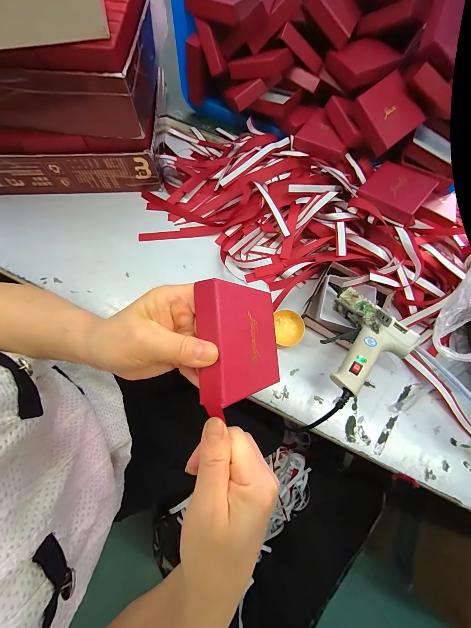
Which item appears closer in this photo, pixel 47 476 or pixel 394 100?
pixel 47 476

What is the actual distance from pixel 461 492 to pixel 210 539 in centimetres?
34.9

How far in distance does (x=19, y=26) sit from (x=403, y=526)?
1.271 m

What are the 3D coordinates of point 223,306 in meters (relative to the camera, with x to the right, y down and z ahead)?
(-0.009, -0.006, 0.173)

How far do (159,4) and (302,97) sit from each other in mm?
585

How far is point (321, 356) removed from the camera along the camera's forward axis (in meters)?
0.343

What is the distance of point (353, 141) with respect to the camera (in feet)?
1.273

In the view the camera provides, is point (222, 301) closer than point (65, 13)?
Yes

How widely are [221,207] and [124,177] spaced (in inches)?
6.80

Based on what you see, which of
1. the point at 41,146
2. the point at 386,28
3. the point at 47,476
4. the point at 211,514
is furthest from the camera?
the point at 386,28

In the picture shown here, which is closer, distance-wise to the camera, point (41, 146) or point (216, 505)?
point (216, 505)

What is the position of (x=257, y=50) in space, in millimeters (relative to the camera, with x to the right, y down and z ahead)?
(38, -453, 403)

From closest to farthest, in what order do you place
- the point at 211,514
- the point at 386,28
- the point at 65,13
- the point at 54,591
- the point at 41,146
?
the point at 211,514 → the point at 54,591 → the point at 65,13 → the point at 41,146 → the point at 386,28

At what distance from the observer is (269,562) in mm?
627

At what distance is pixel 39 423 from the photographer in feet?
0.622

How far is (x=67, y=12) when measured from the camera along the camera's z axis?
0.723 ft

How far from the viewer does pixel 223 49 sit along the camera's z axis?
1.298ft

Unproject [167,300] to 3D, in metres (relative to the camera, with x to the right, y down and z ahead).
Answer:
(-0.048, -0.010, 0.166)

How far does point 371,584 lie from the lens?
892 millimetres

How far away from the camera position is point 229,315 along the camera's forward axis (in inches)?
7.01

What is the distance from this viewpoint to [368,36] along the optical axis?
0.399 meters

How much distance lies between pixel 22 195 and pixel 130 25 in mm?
322

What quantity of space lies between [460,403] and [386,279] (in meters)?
0.201
